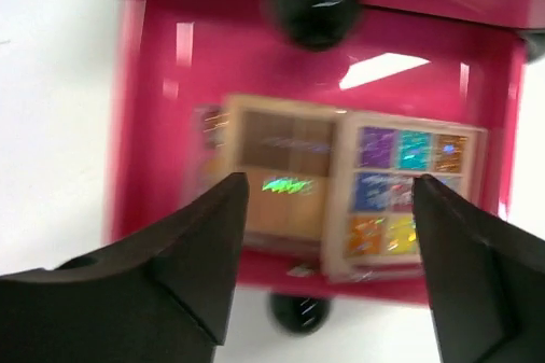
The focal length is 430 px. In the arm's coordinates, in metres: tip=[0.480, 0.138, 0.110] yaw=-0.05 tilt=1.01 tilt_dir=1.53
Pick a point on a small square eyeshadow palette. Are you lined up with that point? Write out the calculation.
Small square eyeshadow palette: at (386, 151)
Spot straight below the gripper: (332, 183)
Offset right in the picture: about 0.023 m
Offset up in the picture: about 0.014 m
Picture right, in the arm's axes = (cos(yaw), sin(yaw)) = (cos(-0.05), sin(-0.05)) = (0.999, -0.050)
Picture up, in the arm's axes = (-sin(yaw), cos(yaw)) = (0.050, 0.999)
Move = offset right * picture right + offset up * picture up = 0.023 * (0.999, -0.050) + 0.014 * (0.050, 0.999) = (0.024, 0.013) m
New position = tip + move = (0.480, 0.138) + (0.024, 0.013) = (0.504, 0.151) m
Distance to move = sqrt(0.024^2 + 0.013^2) = 0.027 m
Lined up (within 0.02 m)? 0.027 >= 0.02, so no
